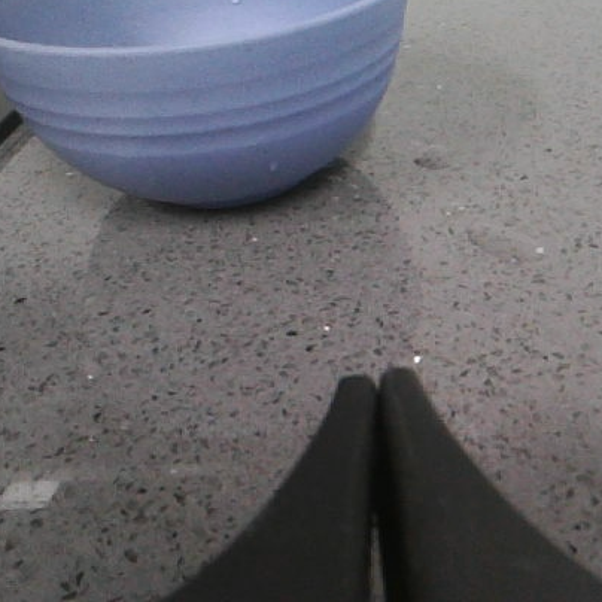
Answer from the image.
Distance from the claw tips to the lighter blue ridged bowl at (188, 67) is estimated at 11.9 cm.
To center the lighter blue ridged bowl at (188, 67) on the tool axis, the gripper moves 5.0 cm to the left and 4.3 cm up.
